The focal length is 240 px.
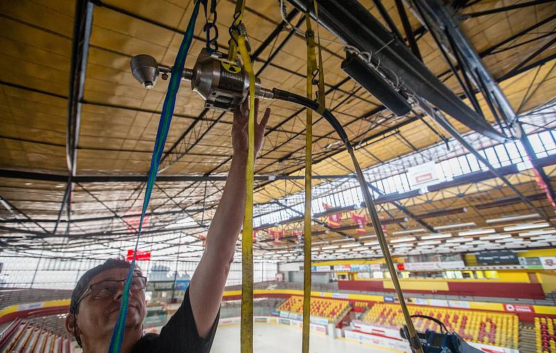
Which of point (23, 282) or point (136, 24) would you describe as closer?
point (136, 24)

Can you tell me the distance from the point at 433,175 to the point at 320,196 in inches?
455

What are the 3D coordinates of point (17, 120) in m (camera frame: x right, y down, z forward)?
(-7.26, -1.57, 6.83)

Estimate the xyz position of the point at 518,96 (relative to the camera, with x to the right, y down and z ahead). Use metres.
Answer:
(9.49, -3.15, 9.65)

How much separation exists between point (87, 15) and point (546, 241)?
33.9 m

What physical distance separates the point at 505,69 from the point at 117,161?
1402 cm

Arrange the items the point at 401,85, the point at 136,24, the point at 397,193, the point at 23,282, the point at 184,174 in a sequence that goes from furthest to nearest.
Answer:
the point at 23,282 → the point at 397,193 → the point at 184,174 → the point at 136,24 → the point at 401,85

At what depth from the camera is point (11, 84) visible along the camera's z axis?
5.71m

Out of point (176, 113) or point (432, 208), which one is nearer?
point (176, 113)

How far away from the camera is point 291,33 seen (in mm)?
5781

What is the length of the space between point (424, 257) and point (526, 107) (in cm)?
2656

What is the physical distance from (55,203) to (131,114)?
990cm

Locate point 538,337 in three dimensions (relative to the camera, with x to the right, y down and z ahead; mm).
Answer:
(15952, 9813, 14969)

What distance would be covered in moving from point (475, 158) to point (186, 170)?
17227mm

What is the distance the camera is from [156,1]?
468 centimetres

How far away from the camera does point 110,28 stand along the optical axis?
499cm

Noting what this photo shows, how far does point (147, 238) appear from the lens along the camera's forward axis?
29625 millimetres

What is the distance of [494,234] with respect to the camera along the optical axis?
20906 mm

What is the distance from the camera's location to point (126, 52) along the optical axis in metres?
5.53

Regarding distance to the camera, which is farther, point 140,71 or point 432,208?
point 432,208

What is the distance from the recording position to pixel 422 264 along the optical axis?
25500mm

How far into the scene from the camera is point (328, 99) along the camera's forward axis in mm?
8602

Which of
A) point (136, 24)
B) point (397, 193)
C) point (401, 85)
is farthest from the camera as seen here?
point (397, 193)
